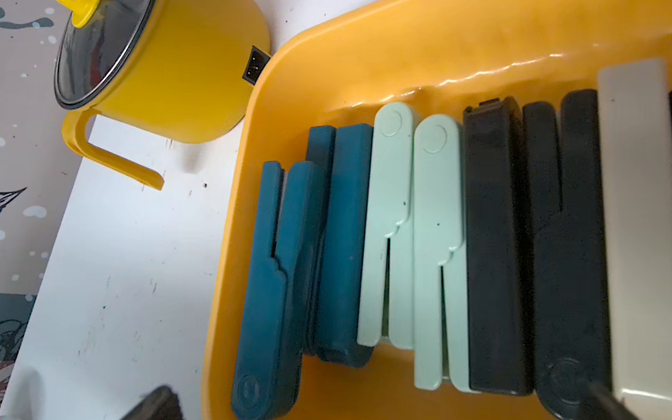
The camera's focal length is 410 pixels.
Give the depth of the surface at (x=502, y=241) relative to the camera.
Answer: around 0.196 meters
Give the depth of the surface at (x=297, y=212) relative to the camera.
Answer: around 0.258 meters
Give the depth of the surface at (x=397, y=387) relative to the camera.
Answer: around 0.254 meters
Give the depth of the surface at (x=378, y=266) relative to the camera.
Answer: around 0.246 meters
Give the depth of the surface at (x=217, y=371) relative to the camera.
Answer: around 0.257 meters
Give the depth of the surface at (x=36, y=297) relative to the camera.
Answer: around 0.623 meters
